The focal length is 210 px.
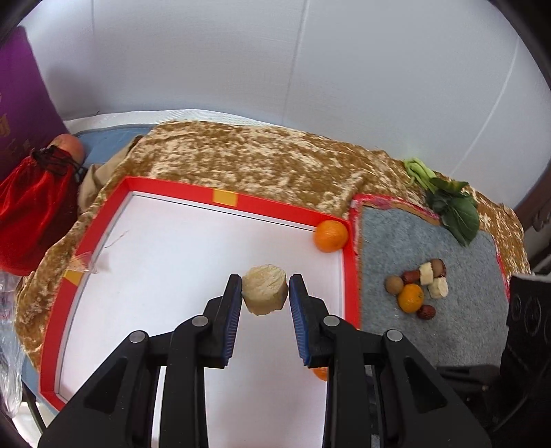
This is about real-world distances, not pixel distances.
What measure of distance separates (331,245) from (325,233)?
0.01 metres

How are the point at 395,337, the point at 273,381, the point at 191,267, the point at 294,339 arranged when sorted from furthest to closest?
the point at 191,267 > the point at 294,339 > the point at 273,381 > the point at 395,337

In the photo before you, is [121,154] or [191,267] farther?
[121,154]

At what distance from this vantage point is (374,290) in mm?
200

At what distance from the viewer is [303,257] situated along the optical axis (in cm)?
21.2

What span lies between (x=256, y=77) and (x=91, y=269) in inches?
13.43

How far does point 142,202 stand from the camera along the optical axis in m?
0.22

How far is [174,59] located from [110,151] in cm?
18.6

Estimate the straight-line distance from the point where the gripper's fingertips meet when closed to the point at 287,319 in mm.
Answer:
67

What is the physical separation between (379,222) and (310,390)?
0.20 m

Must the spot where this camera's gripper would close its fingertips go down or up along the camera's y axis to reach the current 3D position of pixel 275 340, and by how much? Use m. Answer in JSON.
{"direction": "down", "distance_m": 0.062}

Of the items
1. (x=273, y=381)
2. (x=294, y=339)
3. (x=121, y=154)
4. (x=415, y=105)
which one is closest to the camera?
(x=273, y=381)

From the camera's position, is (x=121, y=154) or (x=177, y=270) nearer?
(x=177, y=270)

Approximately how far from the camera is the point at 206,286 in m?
0.18

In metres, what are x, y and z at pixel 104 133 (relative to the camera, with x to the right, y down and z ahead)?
(-0.298, -0.172, 0.282)

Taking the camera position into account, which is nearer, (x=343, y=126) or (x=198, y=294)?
(x=198, y=294)

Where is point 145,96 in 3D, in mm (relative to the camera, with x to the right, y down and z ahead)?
(-231, -249, 306)

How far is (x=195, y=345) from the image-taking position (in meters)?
0.06

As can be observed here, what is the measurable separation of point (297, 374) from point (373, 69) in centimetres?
39.3

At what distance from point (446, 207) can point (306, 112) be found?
29.1cm

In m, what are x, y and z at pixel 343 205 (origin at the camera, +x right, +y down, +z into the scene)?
(0.096, -0.025, 0.245)

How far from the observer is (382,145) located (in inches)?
13.10

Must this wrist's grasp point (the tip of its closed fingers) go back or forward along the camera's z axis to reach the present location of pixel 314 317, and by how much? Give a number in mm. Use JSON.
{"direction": "back", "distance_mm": 48}

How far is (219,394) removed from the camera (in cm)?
12.5

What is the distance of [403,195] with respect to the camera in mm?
285

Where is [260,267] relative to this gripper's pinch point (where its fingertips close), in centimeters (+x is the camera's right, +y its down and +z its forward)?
(-0.2, -1.0, -0.6)

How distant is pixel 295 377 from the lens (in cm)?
14.2
